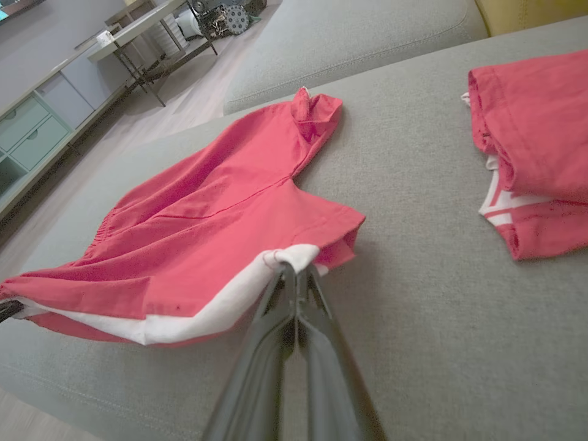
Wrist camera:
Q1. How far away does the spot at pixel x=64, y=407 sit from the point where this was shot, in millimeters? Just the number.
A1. 299

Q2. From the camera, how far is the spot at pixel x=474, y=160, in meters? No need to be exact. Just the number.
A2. 0.23

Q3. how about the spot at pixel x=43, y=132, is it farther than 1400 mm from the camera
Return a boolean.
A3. true

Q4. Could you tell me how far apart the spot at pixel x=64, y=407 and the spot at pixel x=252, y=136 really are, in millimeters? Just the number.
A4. 367

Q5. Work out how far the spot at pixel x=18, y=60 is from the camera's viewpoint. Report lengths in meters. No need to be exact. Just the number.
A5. 2.12

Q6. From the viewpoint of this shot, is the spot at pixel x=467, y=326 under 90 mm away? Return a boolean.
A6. false

